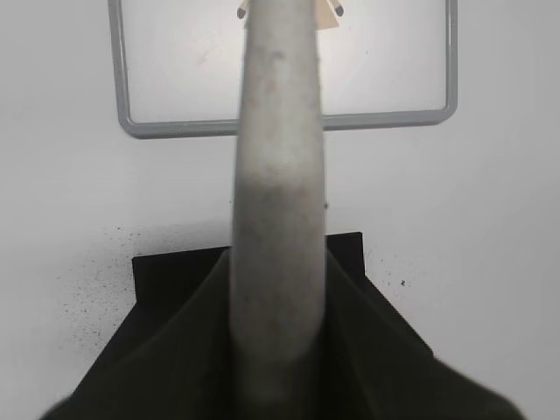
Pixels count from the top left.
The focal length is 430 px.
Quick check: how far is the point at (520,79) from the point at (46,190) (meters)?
My estimate is 0.327m.
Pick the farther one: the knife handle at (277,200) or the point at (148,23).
The point at (148,23), I'd say.
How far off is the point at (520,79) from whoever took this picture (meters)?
Somewhere near 0.296m.
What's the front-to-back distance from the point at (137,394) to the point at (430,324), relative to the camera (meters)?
It's 0.253m deeper.
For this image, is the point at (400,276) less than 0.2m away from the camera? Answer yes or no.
No.
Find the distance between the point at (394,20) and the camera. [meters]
It's 0.282m away.
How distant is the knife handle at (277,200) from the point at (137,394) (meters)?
Best guess: 0.035m.
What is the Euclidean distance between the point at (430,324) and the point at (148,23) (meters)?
It's about 0.282m.
